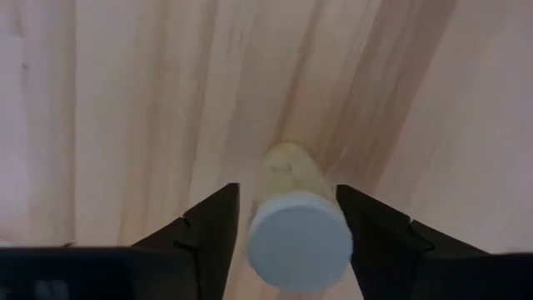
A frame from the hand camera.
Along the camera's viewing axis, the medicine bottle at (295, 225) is 2 in out.
